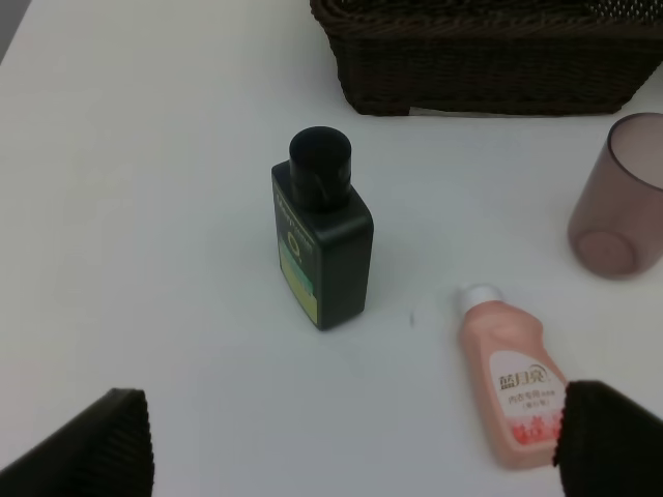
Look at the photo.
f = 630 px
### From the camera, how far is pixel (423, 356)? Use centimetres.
41.5 cm

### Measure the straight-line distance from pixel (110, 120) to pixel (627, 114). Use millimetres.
445 mm

